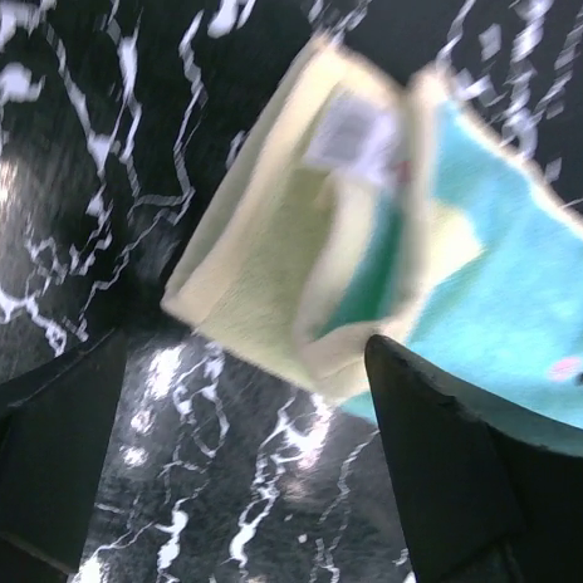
> Quick one: is the white label near 354,140 leftward of the tool tip? True or false?
False.
> How far forward of the tool tip is the white label near 354,140, along the tool axis (centimetres)?
7.6
